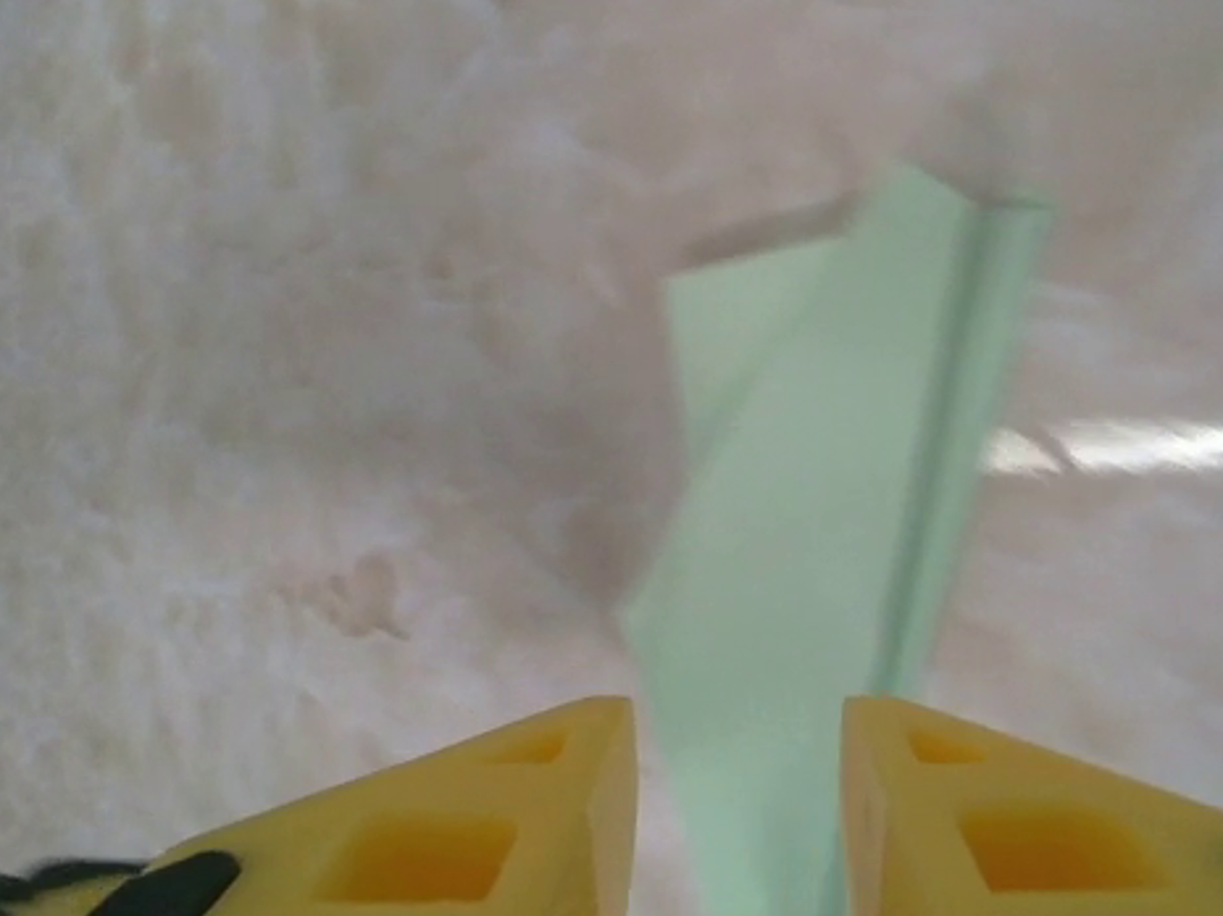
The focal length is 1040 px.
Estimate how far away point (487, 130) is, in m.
0.28
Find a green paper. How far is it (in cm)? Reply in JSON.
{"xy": [842, 361], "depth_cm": 21.0}
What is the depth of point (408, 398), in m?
0.30
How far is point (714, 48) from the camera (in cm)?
23.0
